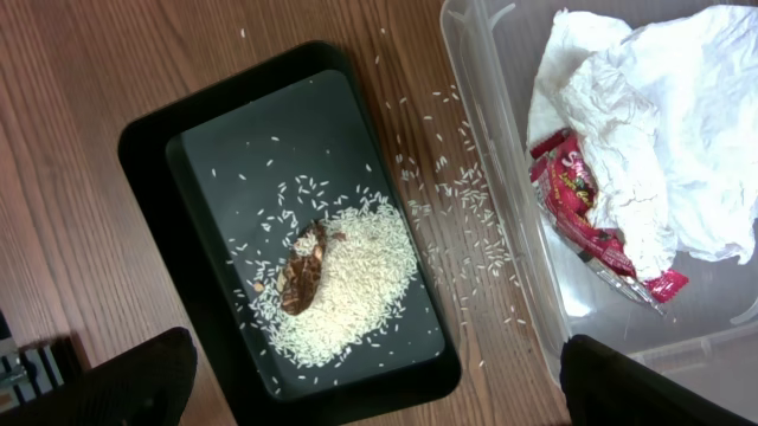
The red sauce packet at (x=561, y=179): left or right of the hand?
Answer:
right
does the gripper need to shift left to line up with the brown food scrap at (x=301, y=273)
True or false?
Answer:
True.
Say whether the arm needs to shift left or right to align with the black tray at (x=290, y=99).
Answer:
left
What's the forward offset of the black tray at (x=290, y=99) from the fingertips along the tool axis? (in inches) Just the number.
Answer:
9.2
